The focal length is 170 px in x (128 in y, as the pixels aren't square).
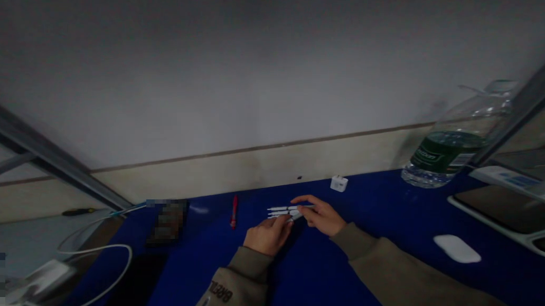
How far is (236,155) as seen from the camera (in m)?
0.51

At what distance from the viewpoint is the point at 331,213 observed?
33.8 cm

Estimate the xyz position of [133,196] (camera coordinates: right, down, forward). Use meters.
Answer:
(-0.459, 0.192, 0.538)

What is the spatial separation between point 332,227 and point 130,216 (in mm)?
596

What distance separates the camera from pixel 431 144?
1.402 ft

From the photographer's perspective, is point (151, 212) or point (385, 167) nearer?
point (151, 212)

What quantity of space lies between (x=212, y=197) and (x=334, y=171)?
1.328ft

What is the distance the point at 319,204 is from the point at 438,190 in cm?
38.3

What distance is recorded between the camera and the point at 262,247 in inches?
11.78

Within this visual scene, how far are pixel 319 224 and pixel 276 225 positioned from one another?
0.282 feet

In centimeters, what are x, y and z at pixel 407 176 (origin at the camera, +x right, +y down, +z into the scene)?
(39.1, 9.3, 50.4)

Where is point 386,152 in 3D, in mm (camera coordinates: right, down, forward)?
(346, 1, 538)

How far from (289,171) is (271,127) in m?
0.20

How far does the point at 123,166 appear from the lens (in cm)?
44.7

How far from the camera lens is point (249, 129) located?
431 mm

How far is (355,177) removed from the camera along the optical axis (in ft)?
1.85

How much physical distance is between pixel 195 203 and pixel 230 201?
11.5 cm

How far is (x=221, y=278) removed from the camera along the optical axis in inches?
10.37

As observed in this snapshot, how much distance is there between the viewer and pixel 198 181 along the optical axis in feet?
1.71
